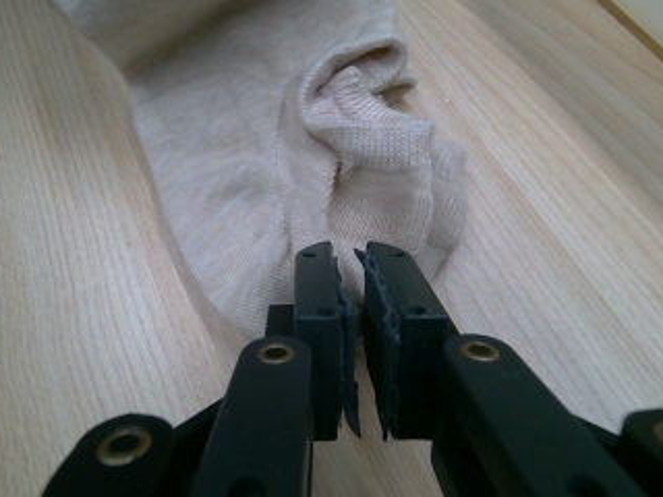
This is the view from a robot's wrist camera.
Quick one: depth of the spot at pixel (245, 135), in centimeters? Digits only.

11.8

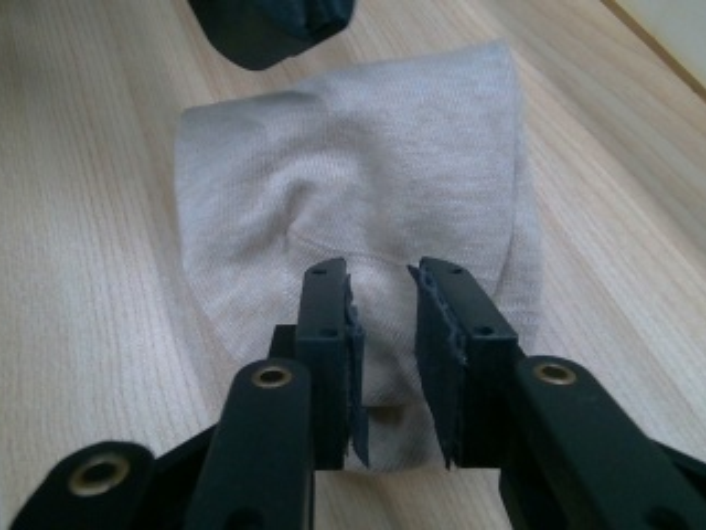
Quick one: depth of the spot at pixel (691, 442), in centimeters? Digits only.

11.2

